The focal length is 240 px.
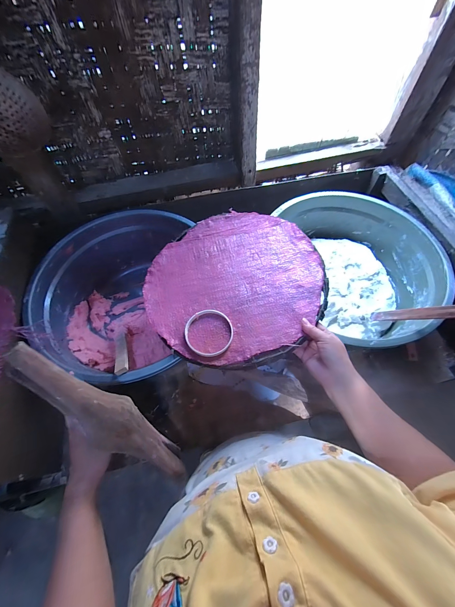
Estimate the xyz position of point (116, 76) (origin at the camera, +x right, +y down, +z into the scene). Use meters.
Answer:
(-0.249, -0.510, 0.548)

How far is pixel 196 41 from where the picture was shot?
521 millimetres

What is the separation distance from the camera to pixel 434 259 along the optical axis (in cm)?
55.4

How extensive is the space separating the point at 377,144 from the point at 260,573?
39.47 inches

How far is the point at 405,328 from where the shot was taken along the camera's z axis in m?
0.53

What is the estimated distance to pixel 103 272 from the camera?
0.69 m

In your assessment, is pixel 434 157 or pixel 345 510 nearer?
pixel 345 510

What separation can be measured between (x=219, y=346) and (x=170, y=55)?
2.080 feet

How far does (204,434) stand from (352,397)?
327mm

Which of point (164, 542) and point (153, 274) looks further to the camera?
point (153, 274)

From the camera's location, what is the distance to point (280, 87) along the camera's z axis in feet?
3.25

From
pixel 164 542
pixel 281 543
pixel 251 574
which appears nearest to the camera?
pixel 251 574

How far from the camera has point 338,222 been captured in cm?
69.6

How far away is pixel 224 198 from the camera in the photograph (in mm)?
901

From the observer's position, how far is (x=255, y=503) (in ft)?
0.80

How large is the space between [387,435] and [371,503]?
150 mm

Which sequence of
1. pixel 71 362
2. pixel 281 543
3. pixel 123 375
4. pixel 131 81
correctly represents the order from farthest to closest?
pixel 131 81 > pixel 71 362 > pixel 123 375 > pixel 281 543

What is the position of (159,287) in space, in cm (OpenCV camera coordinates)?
(-14.0, -3.4, 50.6)

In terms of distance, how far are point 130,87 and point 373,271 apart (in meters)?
0.74

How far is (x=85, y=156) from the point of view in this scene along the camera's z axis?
0.67m

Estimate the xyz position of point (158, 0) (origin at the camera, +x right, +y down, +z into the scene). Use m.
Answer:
(-0.132, -0.575, 0.465)

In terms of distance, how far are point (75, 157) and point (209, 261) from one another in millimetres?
504

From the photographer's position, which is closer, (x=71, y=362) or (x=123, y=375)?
(x=123, y=375)
